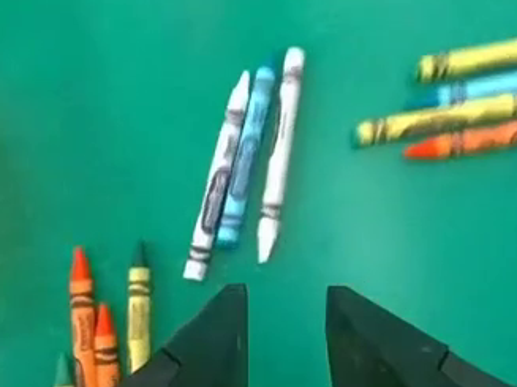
[request] Sideways bump of the yellow-green crayon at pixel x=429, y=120 with the gripper: trailing edge is right or left, camera view? Format: JSON
[reply] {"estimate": "left"}
[request] If this picture were projected onto a screen, which side would the yellow-green crayon be on for the audience in front: left or right? Format: JSON
[reply] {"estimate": "right"}
